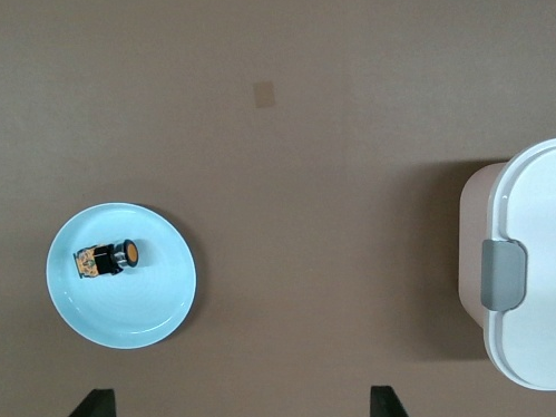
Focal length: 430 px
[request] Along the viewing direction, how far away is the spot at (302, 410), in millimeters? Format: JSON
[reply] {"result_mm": 563}
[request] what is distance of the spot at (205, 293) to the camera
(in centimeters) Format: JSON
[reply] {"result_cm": 54.7}
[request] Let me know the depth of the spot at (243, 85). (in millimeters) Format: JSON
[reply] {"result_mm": 518}
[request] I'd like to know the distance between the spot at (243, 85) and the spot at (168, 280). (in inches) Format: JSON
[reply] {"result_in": 10.1}
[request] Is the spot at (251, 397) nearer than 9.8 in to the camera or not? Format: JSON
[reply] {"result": false}
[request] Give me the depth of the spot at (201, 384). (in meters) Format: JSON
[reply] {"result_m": 0.560}
